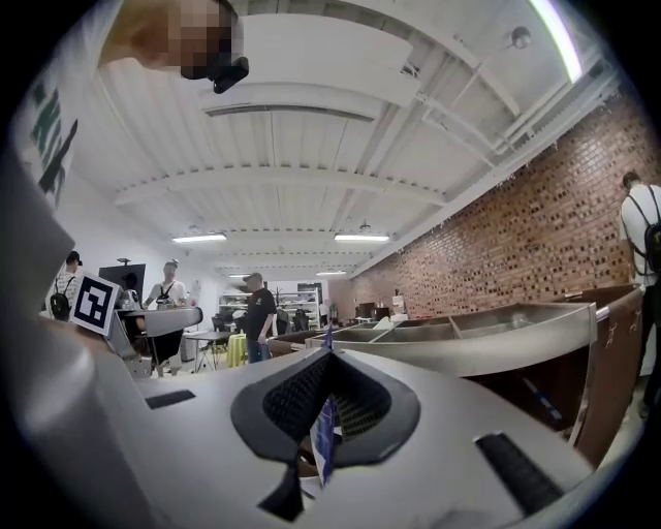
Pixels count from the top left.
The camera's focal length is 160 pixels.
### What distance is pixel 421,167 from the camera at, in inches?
about 73.7 inches

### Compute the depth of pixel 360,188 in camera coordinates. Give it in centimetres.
about 204.0 centimetres

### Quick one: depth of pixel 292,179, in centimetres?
about 176.8 centimetres

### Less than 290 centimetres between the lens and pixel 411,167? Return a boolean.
true

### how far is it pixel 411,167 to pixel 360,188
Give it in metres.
about 0.822 metres

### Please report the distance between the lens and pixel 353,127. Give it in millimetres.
about 1326 millimetres

